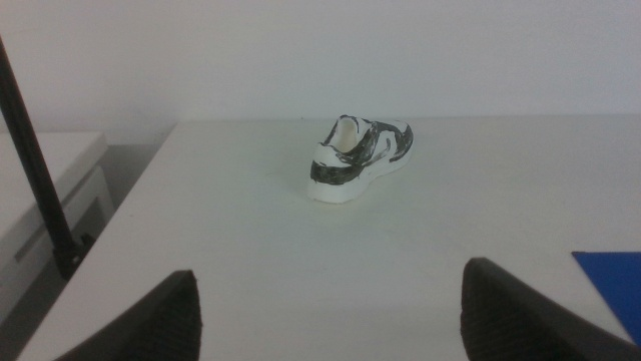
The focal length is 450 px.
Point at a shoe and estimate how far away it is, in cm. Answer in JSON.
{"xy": [358, 158], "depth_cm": 43.9}
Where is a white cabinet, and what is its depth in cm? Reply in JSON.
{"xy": [36, 219], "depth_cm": 45.5}
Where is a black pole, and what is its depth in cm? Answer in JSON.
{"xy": [36, 164], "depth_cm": 41.1}
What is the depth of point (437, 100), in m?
0.616
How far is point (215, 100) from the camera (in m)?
0.631
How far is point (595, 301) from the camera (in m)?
0.321
